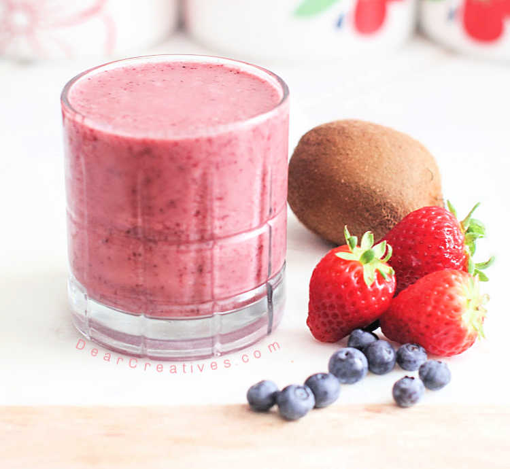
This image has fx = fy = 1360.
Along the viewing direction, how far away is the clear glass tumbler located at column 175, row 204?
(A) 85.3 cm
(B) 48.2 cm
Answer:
(B) 48.2 cm
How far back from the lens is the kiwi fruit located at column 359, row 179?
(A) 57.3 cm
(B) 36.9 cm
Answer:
(A) 57.3 cm
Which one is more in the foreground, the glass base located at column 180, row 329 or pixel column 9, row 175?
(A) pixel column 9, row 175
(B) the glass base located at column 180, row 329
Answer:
(B) the glass base located at column 180, row 329
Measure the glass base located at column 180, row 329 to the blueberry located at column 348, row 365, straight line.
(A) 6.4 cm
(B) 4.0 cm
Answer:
(A) 6.4 cm
